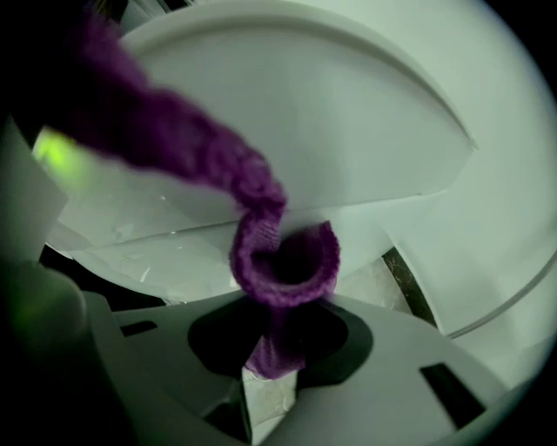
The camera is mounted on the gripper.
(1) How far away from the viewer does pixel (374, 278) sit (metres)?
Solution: 0.451 m.
